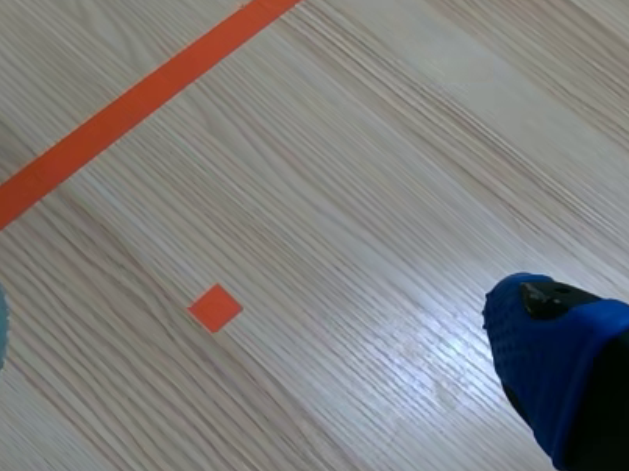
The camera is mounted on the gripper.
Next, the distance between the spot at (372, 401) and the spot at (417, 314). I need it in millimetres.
53 millimetres
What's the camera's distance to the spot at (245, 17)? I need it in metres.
0.382 metres
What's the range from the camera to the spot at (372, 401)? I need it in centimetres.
29.6 centimetres
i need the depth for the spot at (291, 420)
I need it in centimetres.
28.7 centimetres
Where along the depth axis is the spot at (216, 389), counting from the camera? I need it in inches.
11.3 inches
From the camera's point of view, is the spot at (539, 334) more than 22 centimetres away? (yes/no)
no
